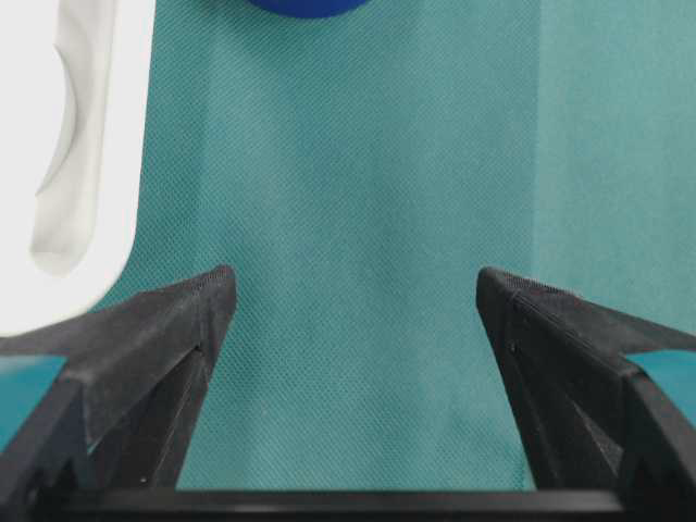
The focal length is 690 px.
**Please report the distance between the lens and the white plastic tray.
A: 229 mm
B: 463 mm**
A

